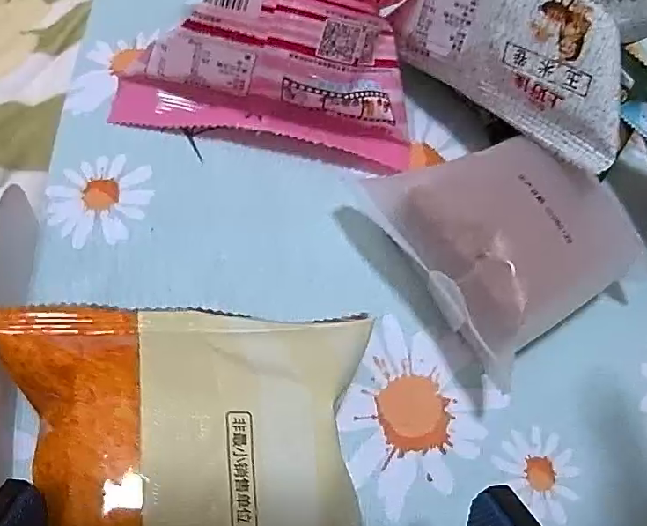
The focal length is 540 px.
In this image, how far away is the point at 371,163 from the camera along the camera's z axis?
0.688 ft

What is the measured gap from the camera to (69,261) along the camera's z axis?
0.168m

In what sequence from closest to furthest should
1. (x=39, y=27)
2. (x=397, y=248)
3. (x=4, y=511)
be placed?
(x=4, y=511)
(x=397, y=248)
(x=39, y=27)

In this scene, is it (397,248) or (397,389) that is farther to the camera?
(397,248)

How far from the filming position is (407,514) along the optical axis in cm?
15.1

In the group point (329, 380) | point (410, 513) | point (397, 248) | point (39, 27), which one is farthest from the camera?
point (39, 27)

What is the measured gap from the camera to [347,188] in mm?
204

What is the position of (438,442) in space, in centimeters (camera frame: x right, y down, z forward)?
(3.8, 5.6, 16.4)

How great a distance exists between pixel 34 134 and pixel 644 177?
42.6 centimetres

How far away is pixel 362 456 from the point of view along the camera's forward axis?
15.7cm

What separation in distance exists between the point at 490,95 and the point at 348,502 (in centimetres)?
16.3

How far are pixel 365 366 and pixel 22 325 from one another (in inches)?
4.11

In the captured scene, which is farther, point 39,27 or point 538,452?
point 39,27

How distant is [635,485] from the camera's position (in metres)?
0.170

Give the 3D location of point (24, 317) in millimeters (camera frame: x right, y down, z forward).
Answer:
(-71, 11, 115)

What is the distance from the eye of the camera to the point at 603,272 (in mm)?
179

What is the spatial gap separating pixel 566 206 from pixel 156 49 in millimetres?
160

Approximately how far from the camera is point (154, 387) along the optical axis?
107 millimetres

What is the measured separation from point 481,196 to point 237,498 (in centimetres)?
12.3

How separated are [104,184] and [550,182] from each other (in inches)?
6.31

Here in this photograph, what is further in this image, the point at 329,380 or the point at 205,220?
the point at 205,220

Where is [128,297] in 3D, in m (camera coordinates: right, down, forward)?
(-0.063, 0.010, 0.166)

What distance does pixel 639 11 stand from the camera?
17.7 centimetres
